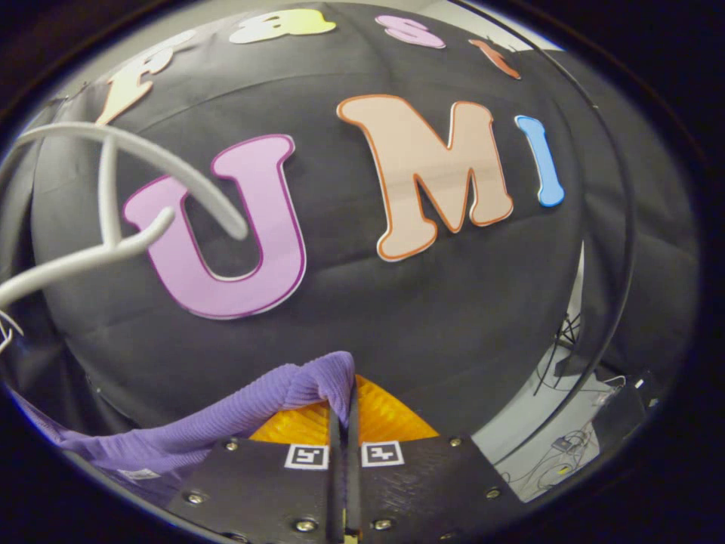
By my estimate, the spot at pixel [170, 418] is 287 mm from the camera.
From the lens, the spot at pixel [300, 412] is about 91 mm away.
Comparing the spot at pixel [502, 338] with the spot at pixel [250, 248], the nearer to the camera is the spot at pixel [250, 248].
The depth of the spot at pixel [301, 267] is 359 mm.
